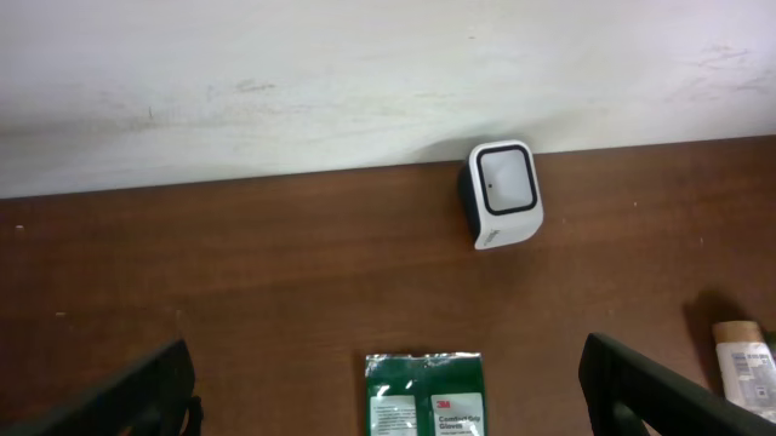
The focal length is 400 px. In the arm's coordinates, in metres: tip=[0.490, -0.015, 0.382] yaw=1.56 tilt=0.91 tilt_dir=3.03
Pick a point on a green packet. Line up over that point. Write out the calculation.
Green packet: at (424, 389)
Spot straight below the gripper: (346, 397)
Offset right in the image ~ 0.089 m
Offset up in the image ~ 0.009 m
Image right, in the arm's axes = (cos(yaw), sin(yaw)) = (cos(1.56), sin(1.56)) = (0.011, 1.000)
Image up, in the arm's axes = (-sin(yaw), cos(yaw)) = (-1.000, 0.011)
Move = offset right * image right + offset up * image up = 0.089 * (0.011, 1.000) + 0.009 * (-1.000, 0.011) = (-0.008, 0.089) m
Goal = tip + move = (0.490, -0.015) + (-0.008, 0.089) = (0.482, 0.074) m
Length of the move = sqrt((-0.008)**2 + 0.089**2) = 0.089 m
Lined up before moving (within 0.02 m)? 0.089 >= 0.02, so no
